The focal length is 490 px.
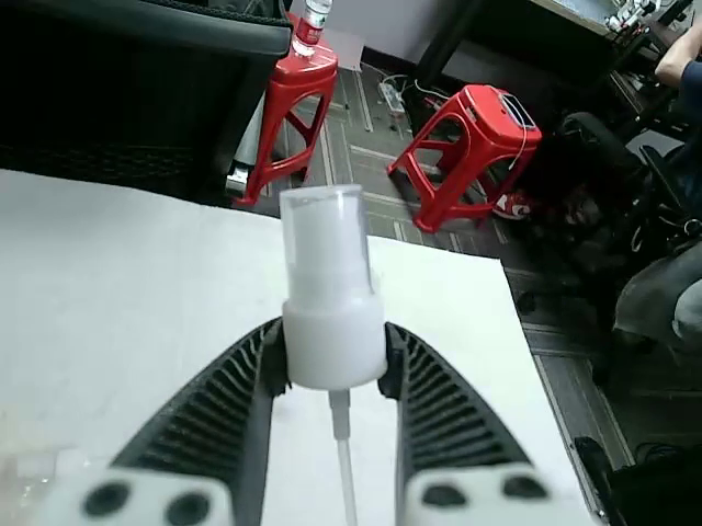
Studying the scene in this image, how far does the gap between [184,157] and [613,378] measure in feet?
5.546

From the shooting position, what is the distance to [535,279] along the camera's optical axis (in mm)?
1912

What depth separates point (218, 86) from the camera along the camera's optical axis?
45.9 cm

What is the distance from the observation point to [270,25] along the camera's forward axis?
423 millimetres

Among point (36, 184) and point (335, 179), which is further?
point (335, 179)

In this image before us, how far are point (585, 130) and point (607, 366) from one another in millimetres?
841

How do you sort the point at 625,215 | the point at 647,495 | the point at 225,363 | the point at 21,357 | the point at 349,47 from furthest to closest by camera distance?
1. the point at 349,47
2. the point at 625,215
3. the point at 647,495
4. the point at 21,357
5. the point at 225,363

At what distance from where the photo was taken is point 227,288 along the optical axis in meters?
0.476

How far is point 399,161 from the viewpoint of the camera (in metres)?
1.858

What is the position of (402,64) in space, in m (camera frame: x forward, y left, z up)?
(2.253, -0.202, 0.906)

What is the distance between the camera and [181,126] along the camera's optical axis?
528 millimetres

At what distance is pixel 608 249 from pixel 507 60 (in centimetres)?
90.0

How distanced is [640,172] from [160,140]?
5.179 feet

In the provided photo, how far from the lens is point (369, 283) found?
0.400 feet

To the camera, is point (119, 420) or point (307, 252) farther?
point (119, 420)

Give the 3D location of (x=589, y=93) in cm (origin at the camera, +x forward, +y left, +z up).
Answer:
(205.9, -96.2, 70.4)

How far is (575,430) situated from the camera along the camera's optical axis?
1580 millimetres

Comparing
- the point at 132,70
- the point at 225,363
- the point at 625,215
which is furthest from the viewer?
the point at 625,215

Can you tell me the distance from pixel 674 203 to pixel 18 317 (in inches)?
63.27

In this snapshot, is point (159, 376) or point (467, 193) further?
point (467, 193)

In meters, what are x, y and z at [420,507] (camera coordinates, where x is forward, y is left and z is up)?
(0.074, -0.009, -0.037)

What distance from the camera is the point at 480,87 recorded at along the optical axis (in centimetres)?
170.1
